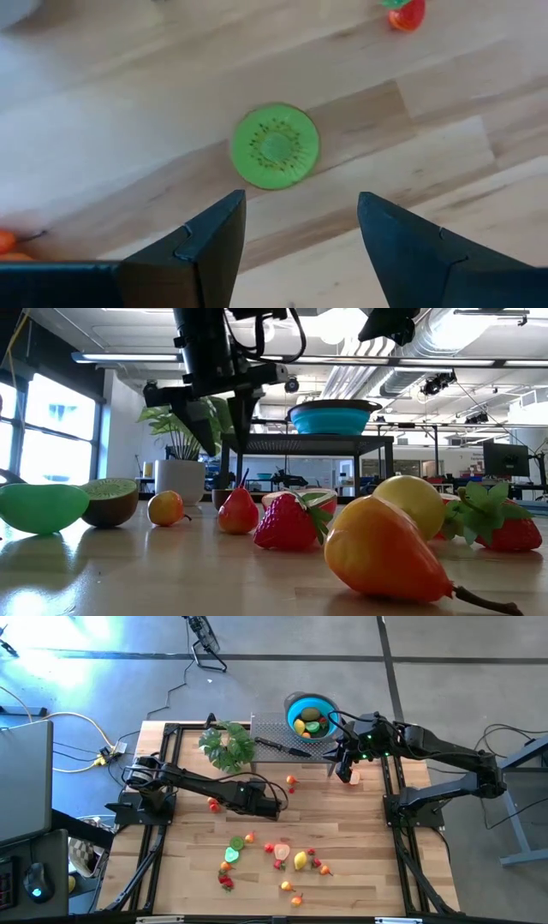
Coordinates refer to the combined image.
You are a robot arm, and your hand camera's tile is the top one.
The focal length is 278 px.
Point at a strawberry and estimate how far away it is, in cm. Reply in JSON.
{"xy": [407, 13], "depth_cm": 18.0}
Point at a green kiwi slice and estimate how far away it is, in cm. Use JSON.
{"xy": [274, 157], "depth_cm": 15.3}
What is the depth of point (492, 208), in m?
0.195
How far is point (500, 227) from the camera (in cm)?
19.5
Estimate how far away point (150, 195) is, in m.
0.179
